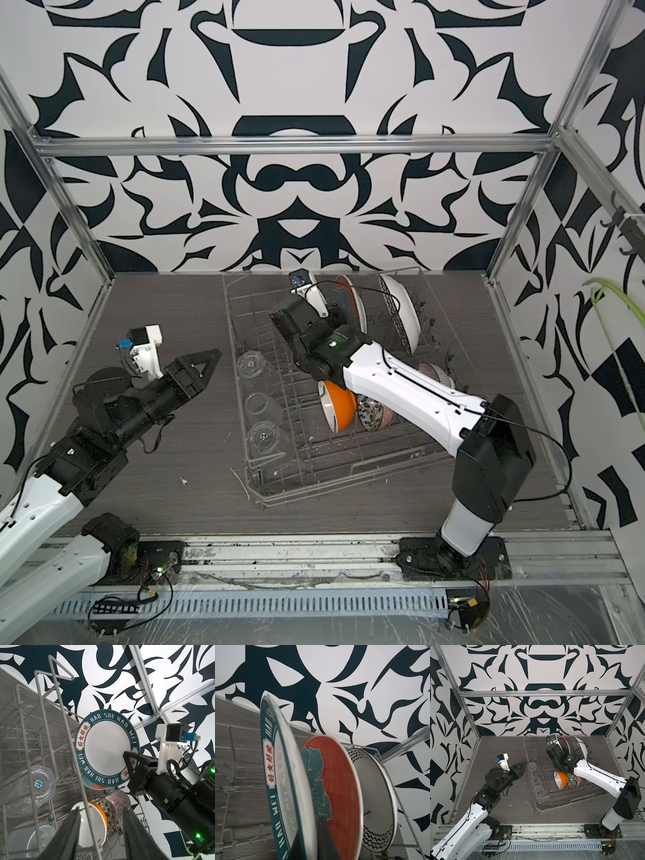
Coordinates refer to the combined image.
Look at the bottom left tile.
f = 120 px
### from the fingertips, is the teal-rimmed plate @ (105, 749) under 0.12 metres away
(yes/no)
no

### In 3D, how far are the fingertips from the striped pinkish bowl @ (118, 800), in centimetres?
The gap is 41.3 centimetres.

